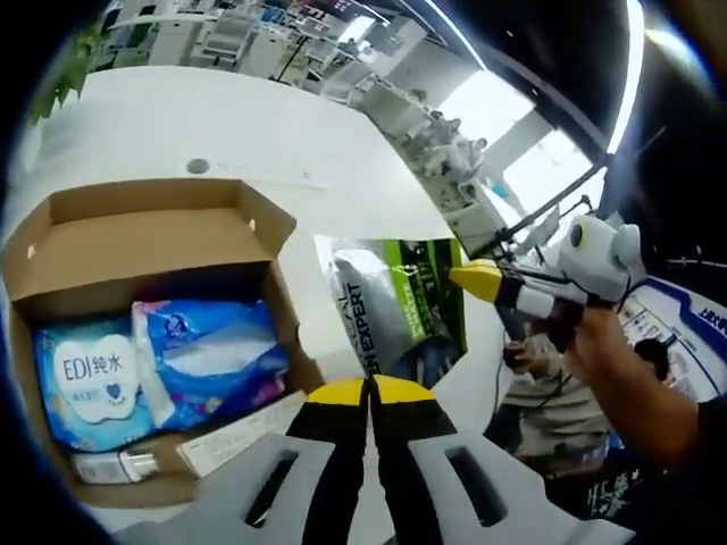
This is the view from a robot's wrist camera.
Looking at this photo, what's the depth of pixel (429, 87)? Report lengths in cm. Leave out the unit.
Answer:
420.9
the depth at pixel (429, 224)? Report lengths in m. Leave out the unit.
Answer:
0.661
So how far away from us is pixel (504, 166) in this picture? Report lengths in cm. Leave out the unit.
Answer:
385.2
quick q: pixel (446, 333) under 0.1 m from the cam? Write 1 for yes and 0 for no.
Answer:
0
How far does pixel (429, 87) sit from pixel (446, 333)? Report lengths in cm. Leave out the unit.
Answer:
597.1
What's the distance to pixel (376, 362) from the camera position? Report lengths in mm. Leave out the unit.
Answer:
129
